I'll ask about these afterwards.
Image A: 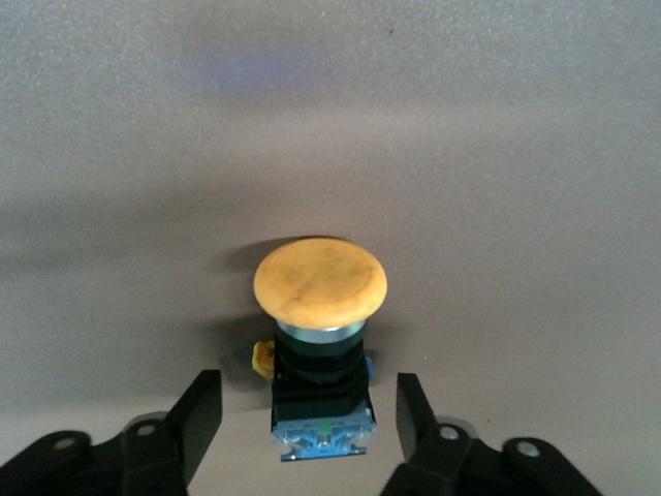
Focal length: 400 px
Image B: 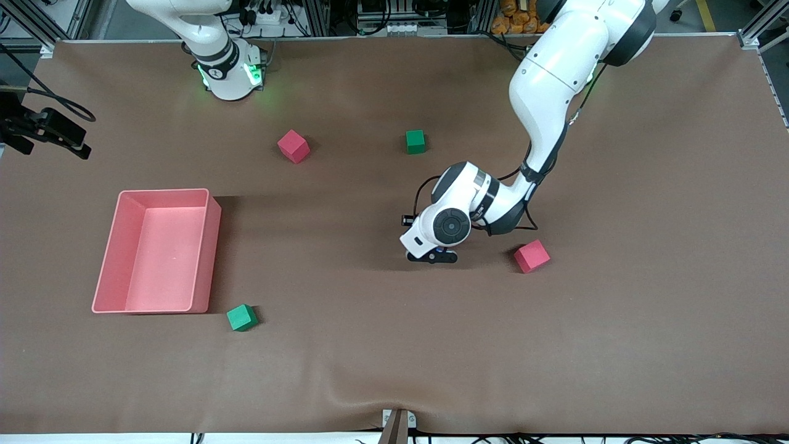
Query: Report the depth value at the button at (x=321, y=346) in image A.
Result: 12.2 cm.
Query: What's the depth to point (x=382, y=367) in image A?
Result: 16.4 cm.
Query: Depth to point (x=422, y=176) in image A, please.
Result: 12.4 cm.
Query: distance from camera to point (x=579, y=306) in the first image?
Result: 15.9 cm.
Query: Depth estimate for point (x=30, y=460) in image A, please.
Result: 9.7 cm.
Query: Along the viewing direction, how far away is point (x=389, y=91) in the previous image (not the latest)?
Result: 11.0 cm.
